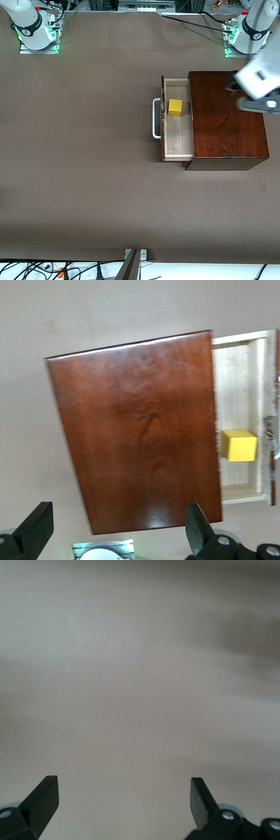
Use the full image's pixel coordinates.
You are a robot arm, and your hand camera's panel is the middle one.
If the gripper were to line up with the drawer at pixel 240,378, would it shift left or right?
Right
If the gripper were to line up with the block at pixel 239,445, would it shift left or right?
Right
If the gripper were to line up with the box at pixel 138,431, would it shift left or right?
Right
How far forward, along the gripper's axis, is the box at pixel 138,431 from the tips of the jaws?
218 mm
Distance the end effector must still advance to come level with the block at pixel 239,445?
258 mm
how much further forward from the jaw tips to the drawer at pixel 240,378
283 mm
